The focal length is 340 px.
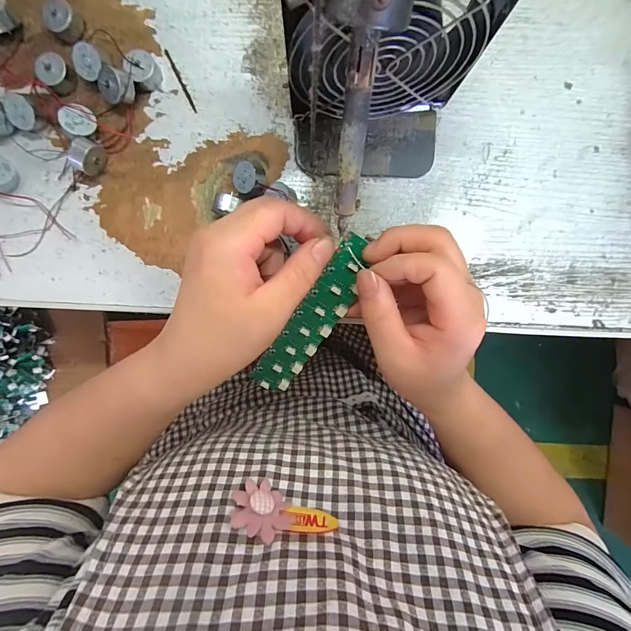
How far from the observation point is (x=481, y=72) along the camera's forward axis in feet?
0.886

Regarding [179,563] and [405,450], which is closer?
[179,563]

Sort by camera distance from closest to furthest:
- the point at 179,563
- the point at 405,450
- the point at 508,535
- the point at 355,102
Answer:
the point at 355,102
the point at 179,563
the point at 508,535
the point at 405,450

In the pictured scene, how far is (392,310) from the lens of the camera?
0.650 feet

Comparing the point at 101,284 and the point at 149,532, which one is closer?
the point at 149,532

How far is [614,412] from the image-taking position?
908 mm

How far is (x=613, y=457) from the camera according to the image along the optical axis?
3.079 ft

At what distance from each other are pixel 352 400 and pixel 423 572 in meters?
0.203

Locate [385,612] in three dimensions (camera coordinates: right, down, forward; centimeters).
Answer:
(3.5, 14.7, 16.7)

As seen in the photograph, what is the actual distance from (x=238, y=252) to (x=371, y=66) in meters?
0.100

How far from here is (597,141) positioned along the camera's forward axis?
10.70 inches

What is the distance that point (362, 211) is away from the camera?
275 mm

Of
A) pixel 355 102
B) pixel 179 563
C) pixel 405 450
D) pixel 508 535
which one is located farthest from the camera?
pixel 405 450

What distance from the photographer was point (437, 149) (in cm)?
27.0

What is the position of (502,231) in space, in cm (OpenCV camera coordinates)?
(15.3, -6.8, 27.5)

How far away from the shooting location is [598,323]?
10.93 inches

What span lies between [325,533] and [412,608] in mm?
55

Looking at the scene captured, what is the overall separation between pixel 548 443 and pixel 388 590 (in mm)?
1050

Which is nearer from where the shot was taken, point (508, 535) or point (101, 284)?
point (508, 535)

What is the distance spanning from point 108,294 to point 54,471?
13.1cm

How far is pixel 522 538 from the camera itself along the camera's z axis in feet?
0.855

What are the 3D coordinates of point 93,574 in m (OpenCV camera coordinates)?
(-0.112, 0.130, 0.169)

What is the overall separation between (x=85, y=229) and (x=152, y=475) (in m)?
0.196
